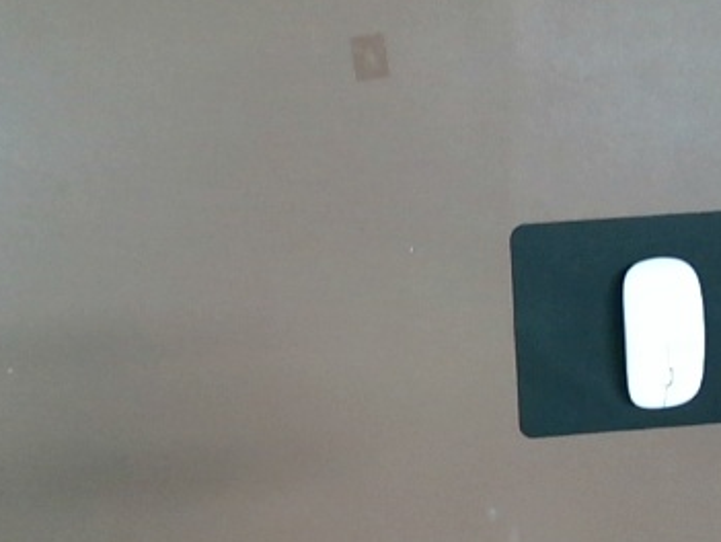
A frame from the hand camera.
Input: Where along the depth axis is point (x=489, y=122), counting from the camera? [millimeters] Roughly is fine. Digits only.
Output: 567
Input: Point (x=116, y=430) is how far from the camera? [millimeters] Roughly is fine. Digits only.
Output: 606
Input: Depth reading at point (x=194, y=206)? [millimeters] Roughly is fine. Digits only.
Output: 582
Input: Next, the distance between point (x=194, y=206) and point (x=666, y=81). [millimeters] Roughly is fine. Digits only.
Output: 345
Input: From the camera, how far is point (x=79, y=58)? [millimeters] Roughly is fine. Digits only.
Output: 572
Input: Guess how far point (x=666, y=81) is from the lens. [millimeters] Roughly is fine. Digits only.
Output: 558
Input: depth of point (x=179, y=343)
[millimeters] Roughly is fine. Digits only.
Output: 596
Input: How far back from the lens is point (x=611, y=426)? [millimeters] Roughly is fine. Digits only.
Output: 592
